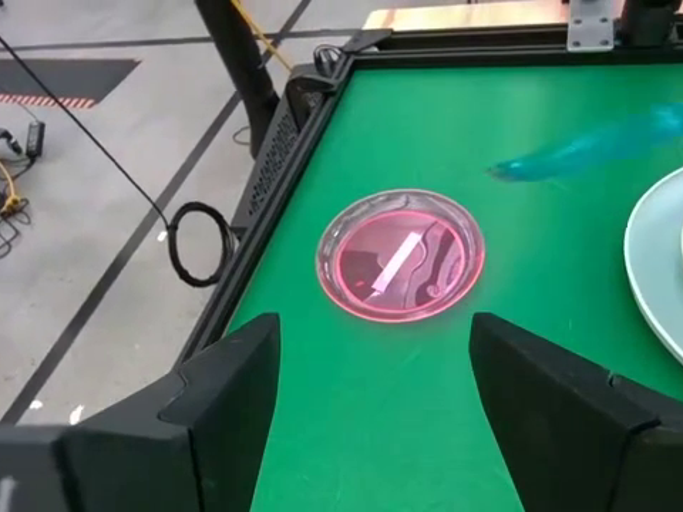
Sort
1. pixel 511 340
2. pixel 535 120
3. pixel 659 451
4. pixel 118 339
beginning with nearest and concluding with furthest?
pixel 659 451 → pixel 511 340 → pixel 535 120 → pixel 118 339

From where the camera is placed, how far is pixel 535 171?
0.483 meters

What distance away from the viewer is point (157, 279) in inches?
68.23

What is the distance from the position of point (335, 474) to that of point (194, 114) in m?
2.381

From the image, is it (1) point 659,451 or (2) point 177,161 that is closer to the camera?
(1) point 659,451

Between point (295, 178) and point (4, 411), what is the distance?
5.202ft

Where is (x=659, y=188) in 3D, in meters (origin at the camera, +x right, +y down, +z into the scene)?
(0.279, -0.059, 0.405)

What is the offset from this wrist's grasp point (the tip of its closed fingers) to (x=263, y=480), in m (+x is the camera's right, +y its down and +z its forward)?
(-0.068, 0.151, 0.238)

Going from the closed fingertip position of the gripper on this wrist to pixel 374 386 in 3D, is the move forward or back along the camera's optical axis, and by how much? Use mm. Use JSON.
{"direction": "forward", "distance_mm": 265}

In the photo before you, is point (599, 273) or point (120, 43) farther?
point (120, 43)

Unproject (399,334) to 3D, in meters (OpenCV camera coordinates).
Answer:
(0.049, 0.068, 0.398)

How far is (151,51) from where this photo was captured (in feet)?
9.839

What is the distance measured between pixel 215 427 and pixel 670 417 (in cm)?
6.2

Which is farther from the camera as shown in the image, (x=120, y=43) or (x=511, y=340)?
(x=120, y=43)

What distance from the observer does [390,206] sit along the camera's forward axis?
478mm

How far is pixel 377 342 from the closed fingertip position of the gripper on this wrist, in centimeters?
29.4

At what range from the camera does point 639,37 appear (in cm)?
54.7

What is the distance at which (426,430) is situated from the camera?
34.4 centimetres

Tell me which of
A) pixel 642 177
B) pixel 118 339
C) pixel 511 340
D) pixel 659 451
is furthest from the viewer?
pixel 118 339

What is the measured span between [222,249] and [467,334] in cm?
138.2

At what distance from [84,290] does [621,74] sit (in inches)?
73.27

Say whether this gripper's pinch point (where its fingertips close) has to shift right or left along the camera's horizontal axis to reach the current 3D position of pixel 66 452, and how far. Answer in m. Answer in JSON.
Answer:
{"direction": "left", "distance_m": 0.029}

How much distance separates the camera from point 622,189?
0.444 metres

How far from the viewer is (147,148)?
2.313m

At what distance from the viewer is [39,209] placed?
2.203 m

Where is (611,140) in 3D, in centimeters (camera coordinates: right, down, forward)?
(28.4, -12.2, 48.7)

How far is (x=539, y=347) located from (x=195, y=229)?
1.755 m
